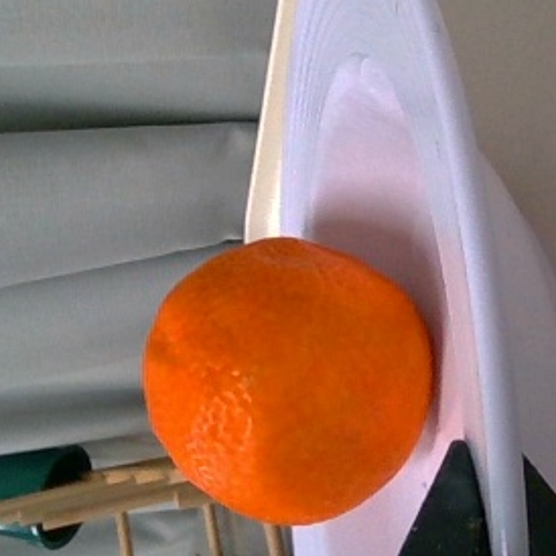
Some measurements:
(1) Which side, right or left, should the arm veer to avoid clipping the green cup located at 3,475?
Solution: Right.
(2) If you cropped inward from the right edge of this photo, which would be cut off first, the orange located at 287,368 or the green cup located at 3,475?
Solution: The orange.
(3) If the green cup located at 3,475 were picked up and set down right beside the orange located at 287,368, would it have moved mostly toward the camera or away from the camera?
Solution: Toward the camera.
(4) If the green cup located at 3,475 were perfectly sharp in this shot, would any blur on the orange located at 287,368 come from it being in front of the focus or behind the focus?
Solution: In front of the focus.
(5) Cropping slivers off the image's lower edge, which object is lost sooner, the green cup located at 3,475 or the orange located at 287,368?
Solution: The green cup.
